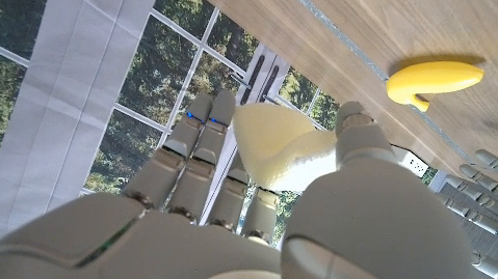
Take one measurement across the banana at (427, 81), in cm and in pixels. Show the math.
Actual span ≈ 10.7 cm
Edge pixels: (394, 100), (462, 63)
Span in pixels = √((462 − 394)² + (100 − 63)²) = 77 px
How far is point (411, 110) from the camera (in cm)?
46.6
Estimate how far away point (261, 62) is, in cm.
57.7
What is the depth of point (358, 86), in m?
0.500
